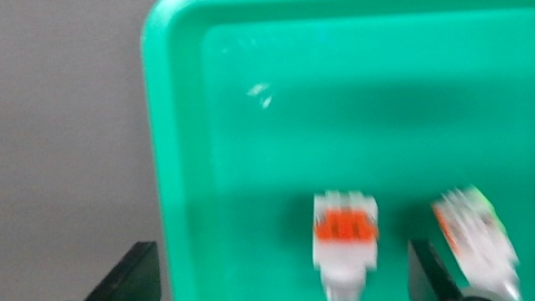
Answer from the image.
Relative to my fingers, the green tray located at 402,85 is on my right.
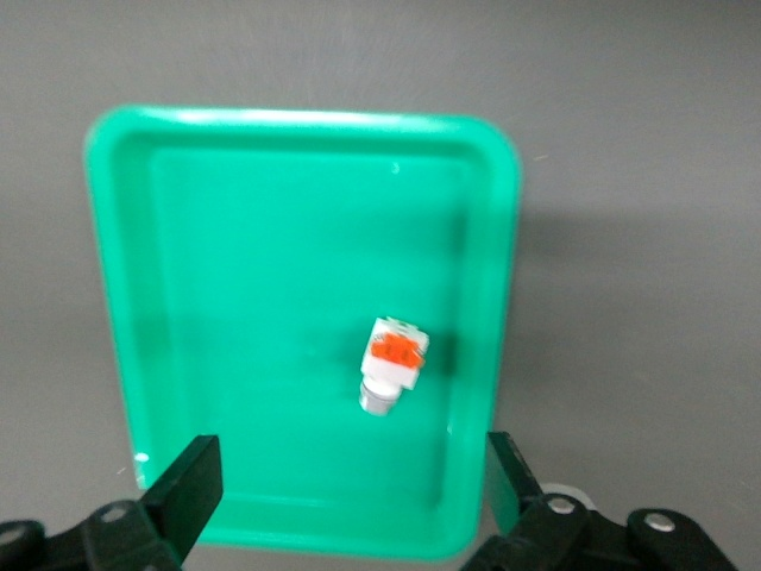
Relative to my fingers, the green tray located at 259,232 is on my left.
